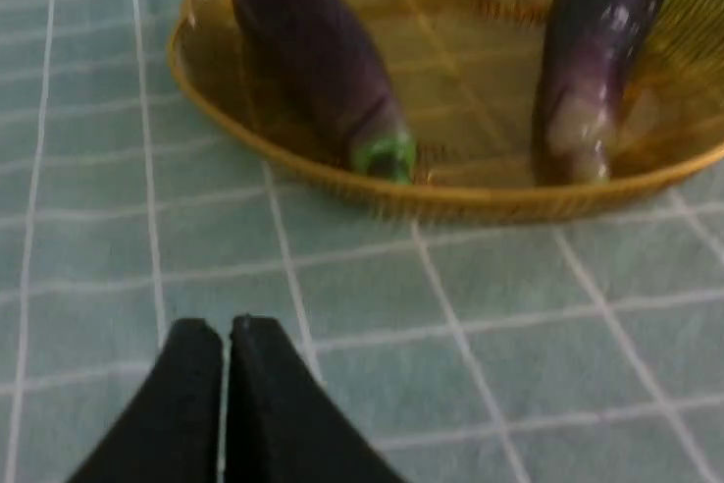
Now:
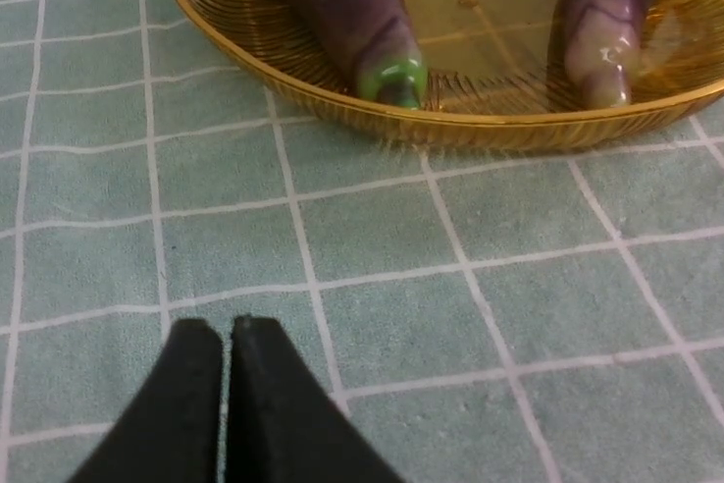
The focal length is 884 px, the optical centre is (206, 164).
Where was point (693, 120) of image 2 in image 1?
[672, 191]
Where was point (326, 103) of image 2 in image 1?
[319, 176]
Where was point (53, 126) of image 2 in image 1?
[57, 193]
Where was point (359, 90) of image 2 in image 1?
[351, 162]
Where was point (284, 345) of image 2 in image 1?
on the gripper
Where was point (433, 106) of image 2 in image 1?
[422, 177]
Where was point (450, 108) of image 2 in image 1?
[439, 178]
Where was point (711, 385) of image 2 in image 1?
[694, 442]
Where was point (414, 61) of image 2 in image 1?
[402, 138]
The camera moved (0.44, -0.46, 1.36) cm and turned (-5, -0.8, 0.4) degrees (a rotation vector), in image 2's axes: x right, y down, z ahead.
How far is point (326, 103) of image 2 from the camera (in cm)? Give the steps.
Match in image 1: (319, 176)
Lens distortion: small
Corrected for the turn = (319, 176) rotated by (5, 0.8, -0.4) degrees = (332, 98)
Disparity in x = 332 - 326 = 6 px, too small to triangulate
Depth by eye ≈ 29.2 cm
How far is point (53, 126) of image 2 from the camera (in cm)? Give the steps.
Match in image 1: (57, 193)
Lens distortion: small
Corrected for the turn = (57, 193) rotated by (5, 0.8, -0.4) degrees = (69, 117)
Disparity in x = 69 - 53 = 16 px
Pixels from centre = 69 - 206 = -137 px
Depth = (focal length * move right - pixels from centre * move ahead) / disparity = (884 * 0.44 - (-137) * 1.36) / 16 = (388.96 - (-186.32)) / 16 = 575.28 / 16 = 36.0 cm
